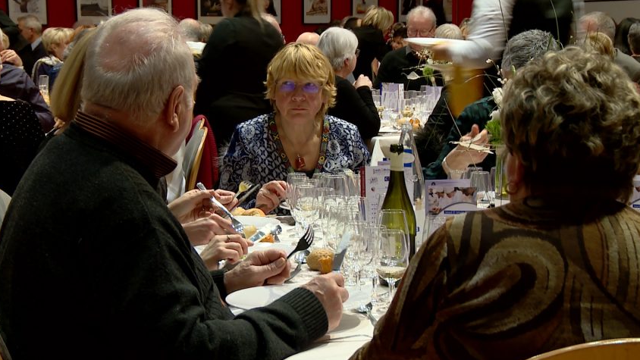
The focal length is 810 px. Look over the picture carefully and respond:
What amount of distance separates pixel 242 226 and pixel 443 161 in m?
1.14

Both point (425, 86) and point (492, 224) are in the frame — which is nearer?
point (492, 224)

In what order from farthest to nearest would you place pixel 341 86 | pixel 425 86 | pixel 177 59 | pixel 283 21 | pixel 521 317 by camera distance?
pixel 283 21
pixel 425 86
pixel 341 86
pixel 177 59
pixel 521 317

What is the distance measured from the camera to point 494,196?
3152mm

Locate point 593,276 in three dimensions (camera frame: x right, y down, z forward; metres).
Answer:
(0.43, 0.15, 1.29)

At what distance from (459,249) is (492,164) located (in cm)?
277

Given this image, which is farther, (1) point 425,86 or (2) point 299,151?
(1) point 425,86

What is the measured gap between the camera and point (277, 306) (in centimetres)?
187

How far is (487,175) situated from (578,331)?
1887 millimetres

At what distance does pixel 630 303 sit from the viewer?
1.30 m

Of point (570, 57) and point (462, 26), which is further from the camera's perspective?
point (462, 26)

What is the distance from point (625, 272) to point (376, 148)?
3133 millimetres

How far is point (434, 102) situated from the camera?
6.92 m

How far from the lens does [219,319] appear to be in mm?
1779

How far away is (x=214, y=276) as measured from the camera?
2.26m

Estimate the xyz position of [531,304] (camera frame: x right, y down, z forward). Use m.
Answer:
(0.34, 0.20, 1.30)

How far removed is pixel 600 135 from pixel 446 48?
2824 millimetres

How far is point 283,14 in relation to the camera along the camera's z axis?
43.5 feet

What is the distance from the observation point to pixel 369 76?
986cm

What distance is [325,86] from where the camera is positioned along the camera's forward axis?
3.90 meters

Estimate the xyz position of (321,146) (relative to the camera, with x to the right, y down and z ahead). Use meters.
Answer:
(0.01, -0.16, 3.88)

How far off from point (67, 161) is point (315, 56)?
2.29 metres

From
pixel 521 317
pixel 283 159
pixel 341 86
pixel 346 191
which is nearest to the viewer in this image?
pixel 521 317
